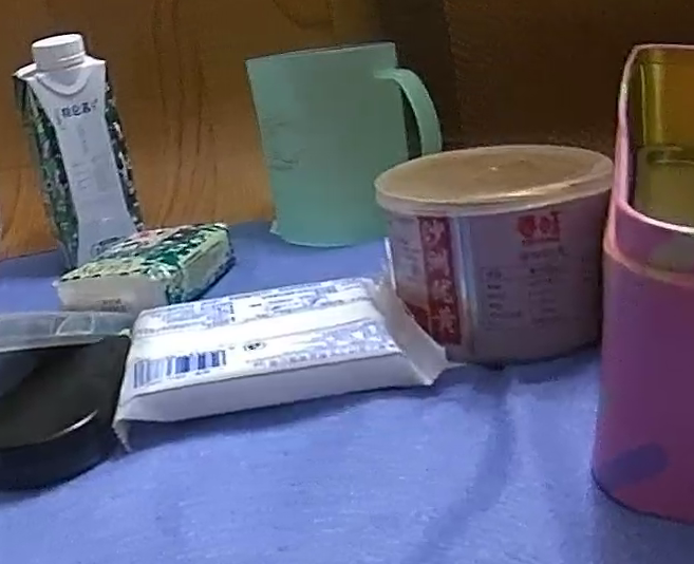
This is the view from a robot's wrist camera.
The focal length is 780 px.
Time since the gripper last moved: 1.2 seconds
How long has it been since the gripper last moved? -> 1.2 seconds
Which lies at a shorter distance from the camera: the point at 138,10 or the lidded can at 492,248? Return JSON. -> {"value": "lidded can at 492,248"}
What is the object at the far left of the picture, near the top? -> It is a drink carton with a screw cap.
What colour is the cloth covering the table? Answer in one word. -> Blue
What depth would a depth sensor at the camera report for the green mug at 329,153 in centimeters? Return JSON. -> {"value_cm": 38.4}
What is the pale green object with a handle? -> It is a plastic mug.
